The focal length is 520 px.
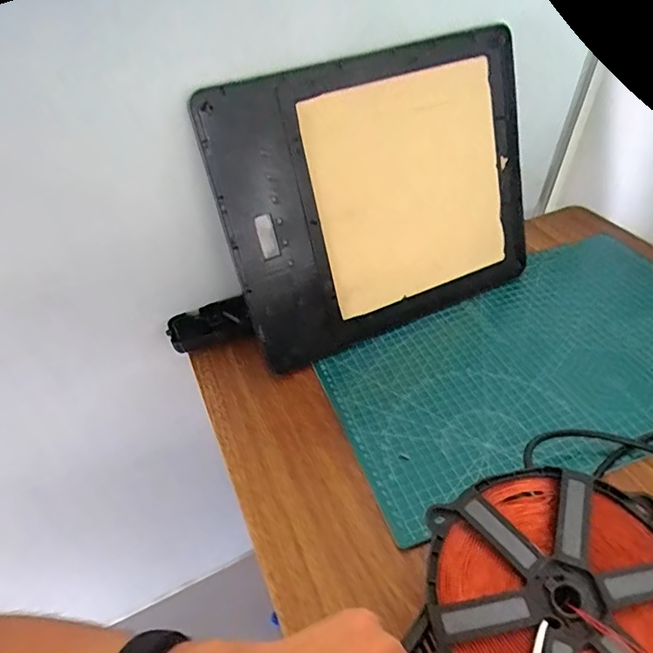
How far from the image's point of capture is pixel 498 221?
604 mm

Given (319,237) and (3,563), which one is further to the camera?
(3,563)

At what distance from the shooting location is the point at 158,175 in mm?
428

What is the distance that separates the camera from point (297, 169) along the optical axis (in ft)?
1.614

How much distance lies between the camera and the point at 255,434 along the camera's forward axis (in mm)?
496

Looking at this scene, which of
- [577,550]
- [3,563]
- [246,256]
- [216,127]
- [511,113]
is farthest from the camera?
[3,563]

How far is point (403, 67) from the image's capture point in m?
0.534

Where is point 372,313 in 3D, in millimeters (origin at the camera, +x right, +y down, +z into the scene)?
(51, -14, 572)

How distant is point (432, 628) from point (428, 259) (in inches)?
14.92

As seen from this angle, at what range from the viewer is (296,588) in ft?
1.266

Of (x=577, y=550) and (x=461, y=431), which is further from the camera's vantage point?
(x=461, y=431)

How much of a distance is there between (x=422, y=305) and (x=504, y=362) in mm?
113

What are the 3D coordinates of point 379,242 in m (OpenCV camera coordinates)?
(0.056, -0.090, 0.550)

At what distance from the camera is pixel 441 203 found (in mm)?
567

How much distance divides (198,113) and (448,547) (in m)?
0.384

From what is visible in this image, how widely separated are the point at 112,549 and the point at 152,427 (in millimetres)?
228

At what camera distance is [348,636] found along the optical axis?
0.862 ft

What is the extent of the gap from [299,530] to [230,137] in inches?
13.47

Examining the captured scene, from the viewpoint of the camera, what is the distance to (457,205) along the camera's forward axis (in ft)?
1.888

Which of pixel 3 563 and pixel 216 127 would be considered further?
pixel 3 563

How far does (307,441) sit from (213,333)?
18.0cm

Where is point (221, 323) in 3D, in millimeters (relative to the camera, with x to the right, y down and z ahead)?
(-121, -4, 594)

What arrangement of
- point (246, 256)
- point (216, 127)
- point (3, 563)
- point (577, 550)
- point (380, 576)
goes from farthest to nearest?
point (3, 563) → point (246, 256) → point (216, 127) → point (380, 576) → point (577, 550)
